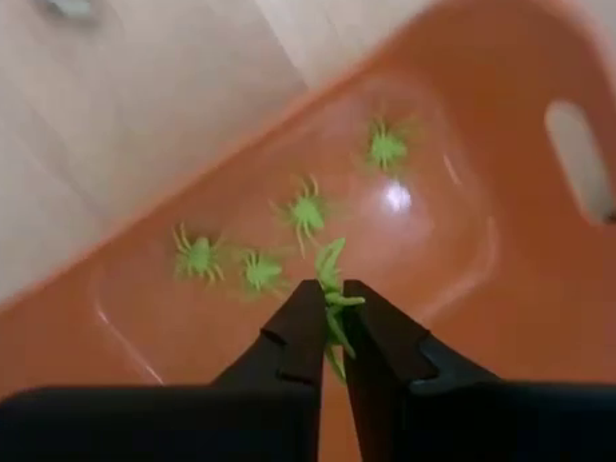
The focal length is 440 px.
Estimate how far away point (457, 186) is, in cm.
20.1
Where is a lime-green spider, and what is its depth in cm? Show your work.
Pixel: (197, 259)
Opposite edges: (177, 255), (219, 252)
Apparent span = sqrt((219 - 177)**2 + (255 - 252)**2) = 42 px
True span ~ 1.9 cm
Depth = focal length * true span / apparent span = 440 * 1.9 / 42 = 19.9 cm
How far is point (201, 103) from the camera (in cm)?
18.0
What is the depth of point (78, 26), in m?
0.165
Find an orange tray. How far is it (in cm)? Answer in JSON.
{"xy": [544, 289], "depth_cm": 18.0}
